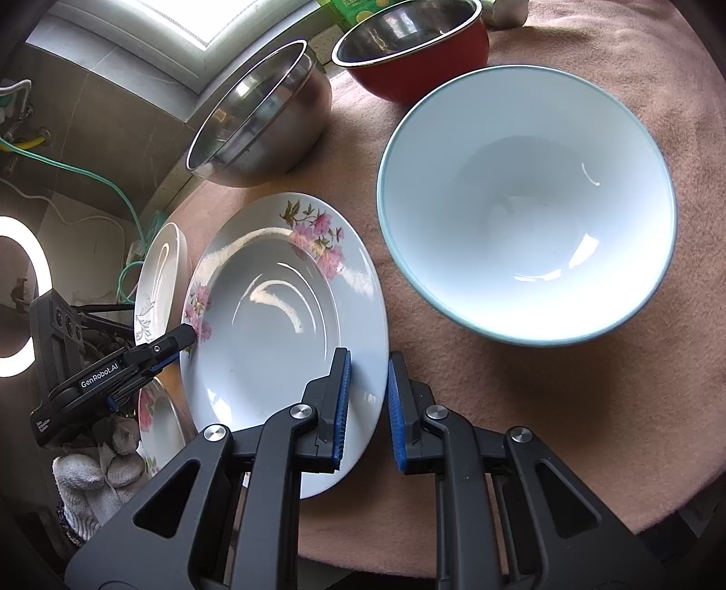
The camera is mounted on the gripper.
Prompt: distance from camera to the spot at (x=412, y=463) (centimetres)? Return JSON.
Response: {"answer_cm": 6.5}

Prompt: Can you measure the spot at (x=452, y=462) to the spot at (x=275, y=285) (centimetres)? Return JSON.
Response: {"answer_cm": 15.3}

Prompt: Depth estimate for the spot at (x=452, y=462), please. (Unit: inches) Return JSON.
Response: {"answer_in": 2.3}

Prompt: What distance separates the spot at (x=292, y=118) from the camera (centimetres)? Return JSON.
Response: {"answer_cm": 15.7}

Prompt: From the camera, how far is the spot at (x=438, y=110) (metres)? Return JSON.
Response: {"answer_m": 0.097}

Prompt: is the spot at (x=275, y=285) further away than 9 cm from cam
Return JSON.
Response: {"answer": true}

